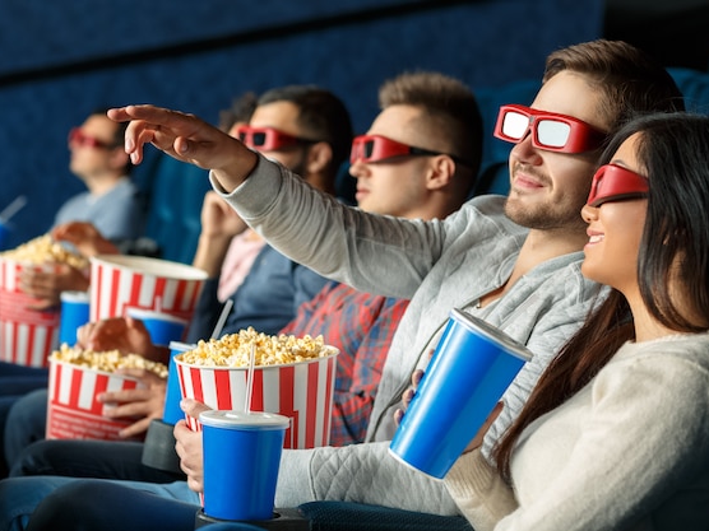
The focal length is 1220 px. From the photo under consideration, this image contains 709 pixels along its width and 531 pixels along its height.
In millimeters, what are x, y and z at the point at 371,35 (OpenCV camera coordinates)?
(62, -830, 4371)

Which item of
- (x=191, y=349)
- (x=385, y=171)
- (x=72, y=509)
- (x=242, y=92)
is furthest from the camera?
(x=242, y=92)

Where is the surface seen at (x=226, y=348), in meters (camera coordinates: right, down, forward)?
(-0.17, 0.11, 1.58)

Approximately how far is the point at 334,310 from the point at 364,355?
20cm

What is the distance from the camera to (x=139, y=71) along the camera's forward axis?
4.74 metres

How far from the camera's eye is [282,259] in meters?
2.65

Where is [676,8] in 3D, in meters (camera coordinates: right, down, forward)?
(1.25, -1.00, 4.71)

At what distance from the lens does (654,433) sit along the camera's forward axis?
113cm

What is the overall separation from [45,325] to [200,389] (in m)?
1.42

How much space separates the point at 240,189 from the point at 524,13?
2.62 metres

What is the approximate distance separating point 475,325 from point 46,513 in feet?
1.96

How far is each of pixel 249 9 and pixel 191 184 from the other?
1250mm

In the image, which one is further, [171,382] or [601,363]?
[171,382]

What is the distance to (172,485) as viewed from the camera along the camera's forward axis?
181 centimetres

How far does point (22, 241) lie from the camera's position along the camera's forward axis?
495 centimetres

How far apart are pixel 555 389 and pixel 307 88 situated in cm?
157

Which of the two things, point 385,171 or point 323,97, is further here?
point 323,97

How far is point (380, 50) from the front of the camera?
4362 mm

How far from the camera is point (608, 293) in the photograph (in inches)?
56.9

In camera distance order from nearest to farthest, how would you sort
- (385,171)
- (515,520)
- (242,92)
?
(515,520), (385,171), (242,92)

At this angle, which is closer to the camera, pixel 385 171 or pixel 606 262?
pixel 606 262

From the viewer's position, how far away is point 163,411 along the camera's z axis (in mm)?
1952

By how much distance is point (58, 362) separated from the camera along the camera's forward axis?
6.86ft
